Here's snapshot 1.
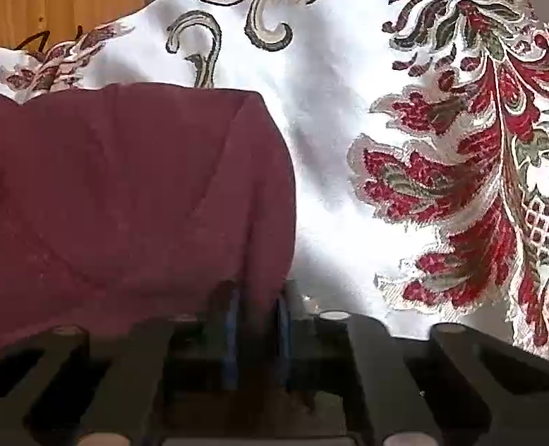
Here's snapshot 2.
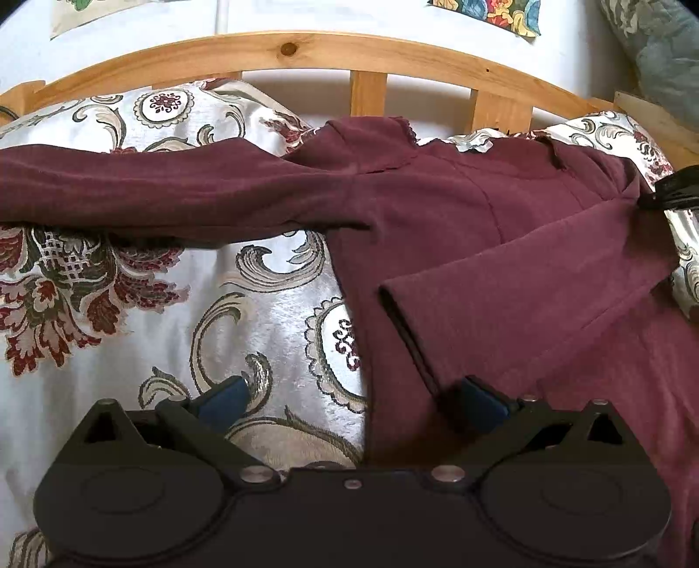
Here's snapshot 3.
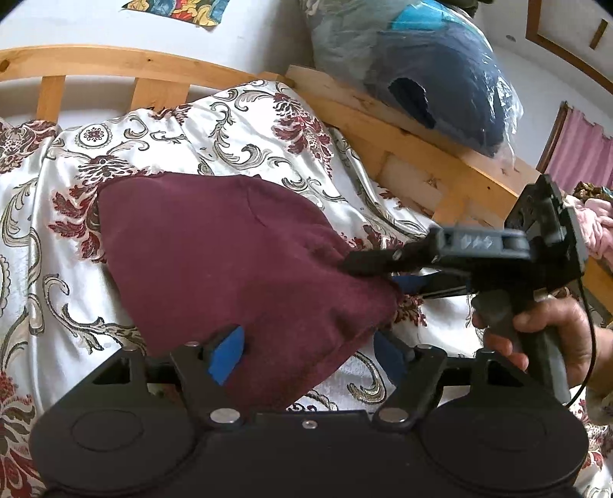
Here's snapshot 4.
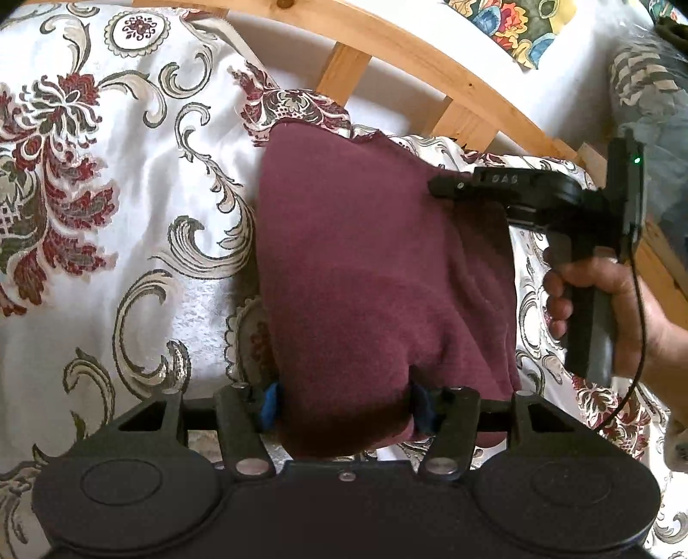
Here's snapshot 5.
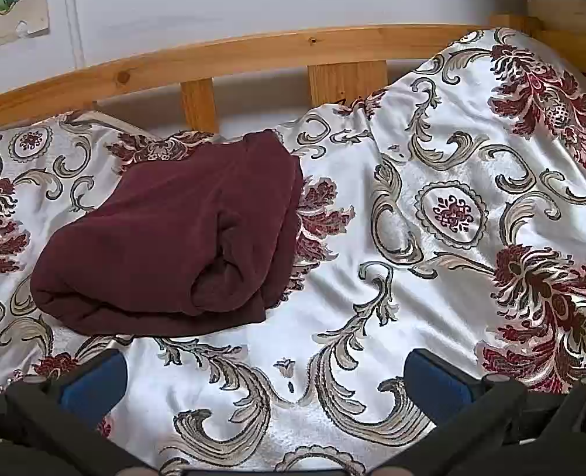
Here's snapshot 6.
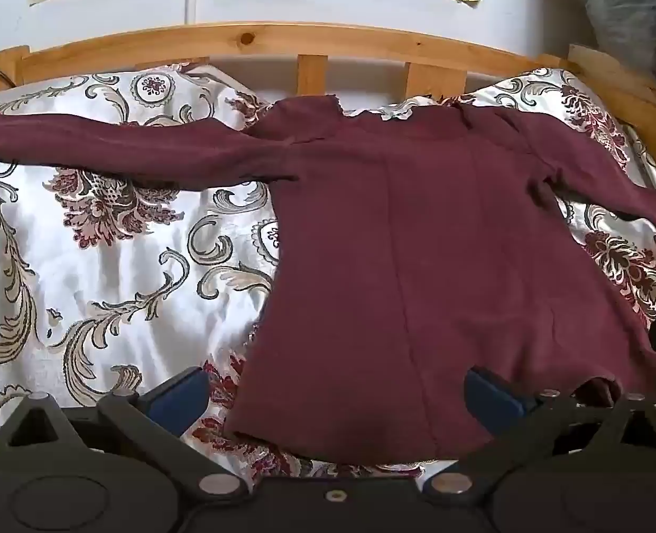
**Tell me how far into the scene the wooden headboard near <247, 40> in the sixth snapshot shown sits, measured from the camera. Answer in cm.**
51.3

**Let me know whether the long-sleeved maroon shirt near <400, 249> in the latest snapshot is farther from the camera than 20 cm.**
yes

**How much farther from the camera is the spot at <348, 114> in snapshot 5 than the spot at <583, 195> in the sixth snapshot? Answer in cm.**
13.8

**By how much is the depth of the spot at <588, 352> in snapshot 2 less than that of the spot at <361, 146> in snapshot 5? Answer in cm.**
27.8

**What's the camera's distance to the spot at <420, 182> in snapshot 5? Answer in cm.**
40.6

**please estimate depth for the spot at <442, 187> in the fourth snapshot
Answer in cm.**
24.5

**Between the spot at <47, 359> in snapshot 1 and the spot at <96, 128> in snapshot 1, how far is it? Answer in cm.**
13.0

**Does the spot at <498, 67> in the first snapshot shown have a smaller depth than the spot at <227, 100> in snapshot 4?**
yes

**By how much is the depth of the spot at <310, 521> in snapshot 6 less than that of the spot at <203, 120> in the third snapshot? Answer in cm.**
35.1

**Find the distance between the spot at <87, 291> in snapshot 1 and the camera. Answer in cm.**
16.8

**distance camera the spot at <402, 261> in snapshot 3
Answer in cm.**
17.3

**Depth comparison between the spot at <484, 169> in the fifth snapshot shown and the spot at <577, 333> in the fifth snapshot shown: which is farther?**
spot at <484, 169> in the fifth snapshot shown

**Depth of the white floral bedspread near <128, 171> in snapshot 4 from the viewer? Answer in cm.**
16.5

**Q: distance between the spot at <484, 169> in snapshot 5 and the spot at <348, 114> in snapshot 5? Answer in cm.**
23.5

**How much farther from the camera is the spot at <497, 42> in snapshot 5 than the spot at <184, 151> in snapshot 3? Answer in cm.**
12.0

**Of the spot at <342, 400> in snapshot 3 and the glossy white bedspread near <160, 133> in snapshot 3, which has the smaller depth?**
spot at <342, 400> in snapshot 3

